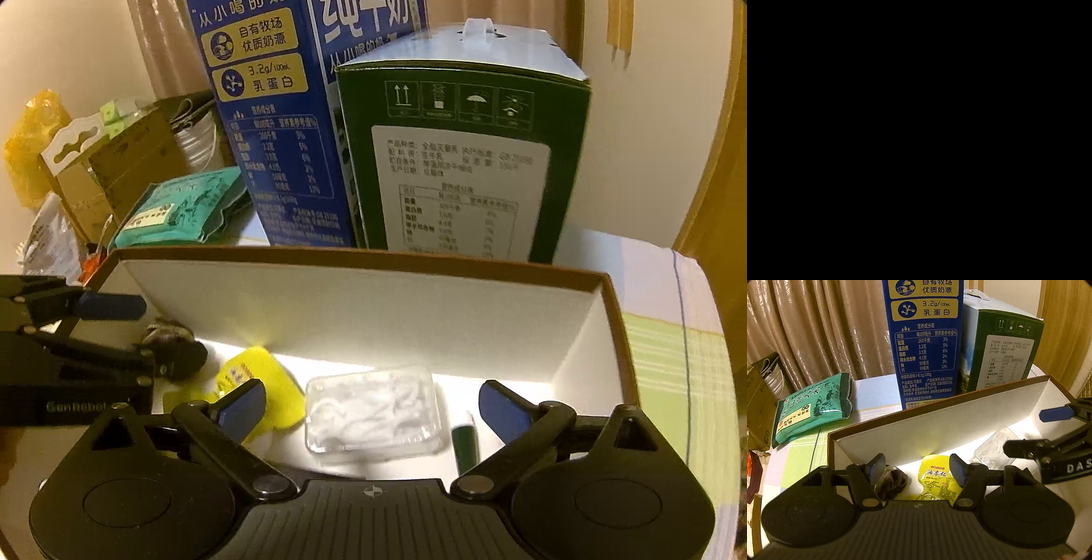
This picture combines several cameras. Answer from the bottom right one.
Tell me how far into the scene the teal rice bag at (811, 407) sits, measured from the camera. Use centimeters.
26.4 cm.
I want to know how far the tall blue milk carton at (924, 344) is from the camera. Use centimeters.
18.3 cm.
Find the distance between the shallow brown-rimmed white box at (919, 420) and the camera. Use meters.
0.170 m.
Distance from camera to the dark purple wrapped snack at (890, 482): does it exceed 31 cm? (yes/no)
No.
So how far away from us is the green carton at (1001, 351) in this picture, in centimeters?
18.8 cm.
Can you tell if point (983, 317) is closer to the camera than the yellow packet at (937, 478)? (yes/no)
Yes.
